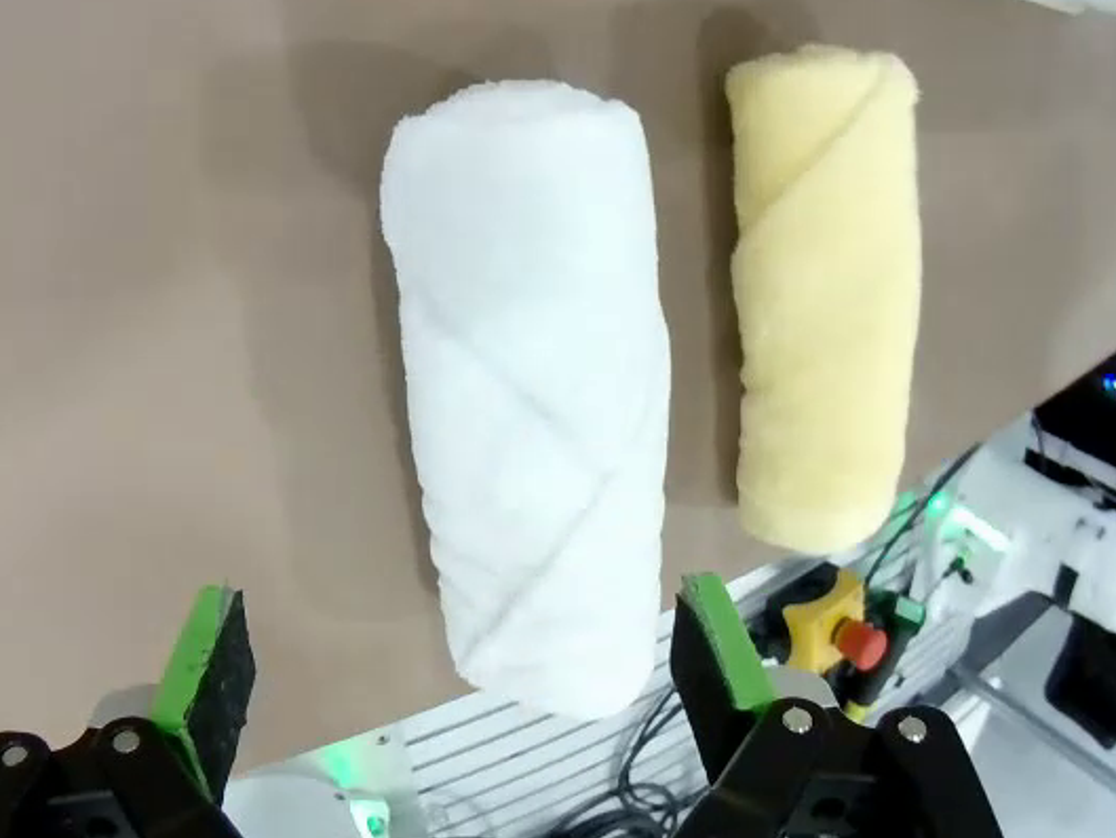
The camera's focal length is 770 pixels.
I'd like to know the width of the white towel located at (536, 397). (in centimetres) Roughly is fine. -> approx. 8 centimeters
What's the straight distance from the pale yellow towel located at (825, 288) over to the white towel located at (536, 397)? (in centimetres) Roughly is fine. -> approx. 14 centimeters
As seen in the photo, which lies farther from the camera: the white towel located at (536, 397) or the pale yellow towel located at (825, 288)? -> the pale yellow towel
